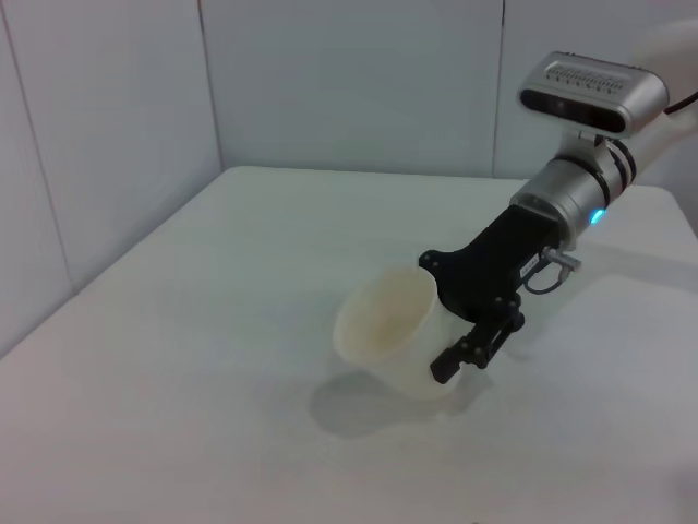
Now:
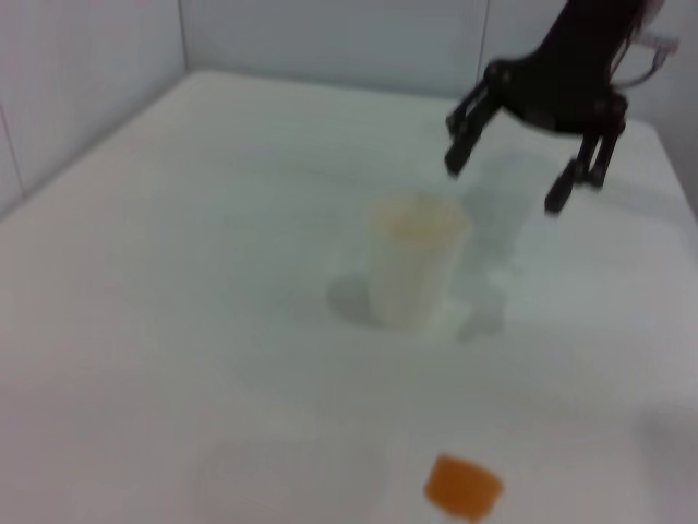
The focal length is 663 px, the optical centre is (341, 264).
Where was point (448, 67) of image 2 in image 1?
[464, 149]
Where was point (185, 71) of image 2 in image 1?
[221, 166]
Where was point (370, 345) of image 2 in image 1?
[398, 416]
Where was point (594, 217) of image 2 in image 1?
[615, 283]
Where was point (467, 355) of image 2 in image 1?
[494, 422]
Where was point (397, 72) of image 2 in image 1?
[416, 157]
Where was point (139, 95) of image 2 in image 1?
[177, 193]
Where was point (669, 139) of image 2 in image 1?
[687, 204]
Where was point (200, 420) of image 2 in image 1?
[236, 494]
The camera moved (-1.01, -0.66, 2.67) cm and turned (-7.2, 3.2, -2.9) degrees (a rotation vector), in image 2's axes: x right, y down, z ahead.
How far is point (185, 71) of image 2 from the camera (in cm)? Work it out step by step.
Same point in image 1: (221, 166)
Lens distortion: small
Corrected for the turn = (221, 166) rotated by (7.2, -3.2, 2.9) degrees = (186, 70)
Shift in x = 186 − 185 = 1 px, too small to triangulate
Depth by eye ≈ 87.1 cm
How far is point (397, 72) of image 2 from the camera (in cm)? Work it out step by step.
Same point in image 1: (416, 157)
Lens distortion: small
Corrected for the turn = (416, 157) rotated by (7.2, -3.2, 2.9) degrees = (388, 73)
Shift in x = 388 − 397 = -9 px, too small to triangulate
Depth by eye ≈ 82.9 cm
